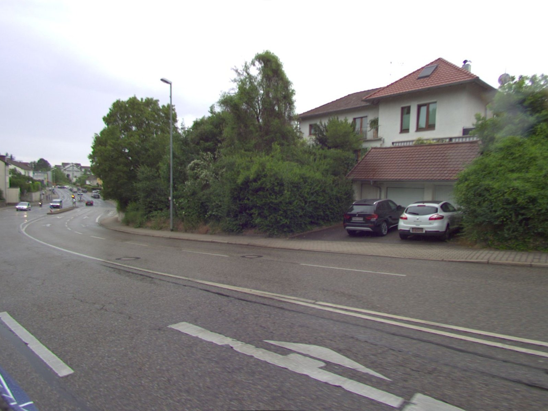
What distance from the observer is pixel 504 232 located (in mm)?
11006

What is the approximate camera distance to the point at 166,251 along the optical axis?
503 inches

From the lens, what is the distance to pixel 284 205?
55.0ft

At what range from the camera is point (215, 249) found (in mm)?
13181

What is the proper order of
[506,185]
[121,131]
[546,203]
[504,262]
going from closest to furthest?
[504,262]
[546,203]
[506,185]
[121,131]

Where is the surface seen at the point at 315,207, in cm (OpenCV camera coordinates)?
(217, 11, 1803)

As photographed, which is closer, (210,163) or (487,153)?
(487,153)

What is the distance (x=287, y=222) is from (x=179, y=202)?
32.4 ft

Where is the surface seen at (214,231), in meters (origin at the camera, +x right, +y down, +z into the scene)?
(-3.61, 1.52, 20.71)

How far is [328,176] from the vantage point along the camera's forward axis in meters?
18.3

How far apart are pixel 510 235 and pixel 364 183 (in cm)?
1003

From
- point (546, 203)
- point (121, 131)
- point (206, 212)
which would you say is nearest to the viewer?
point (546, 203)

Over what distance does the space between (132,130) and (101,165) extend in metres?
5.62

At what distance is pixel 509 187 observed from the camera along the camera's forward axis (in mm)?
10529

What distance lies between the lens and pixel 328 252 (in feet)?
39.3

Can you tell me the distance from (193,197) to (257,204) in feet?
23.1

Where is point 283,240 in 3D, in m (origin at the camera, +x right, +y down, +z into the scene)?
(0.43, 1.59, 15.93)

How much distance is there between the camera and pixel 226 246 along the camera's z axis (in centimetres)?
1466

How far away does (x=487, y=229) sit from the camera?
11.6 m

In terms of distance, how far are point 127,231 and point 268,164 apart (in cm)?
1519

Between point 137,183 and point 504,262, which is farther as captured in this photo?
point 137,183

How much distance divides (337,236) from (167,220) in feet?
49.1

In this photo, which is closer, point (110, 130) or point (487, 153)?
point (487, 153)
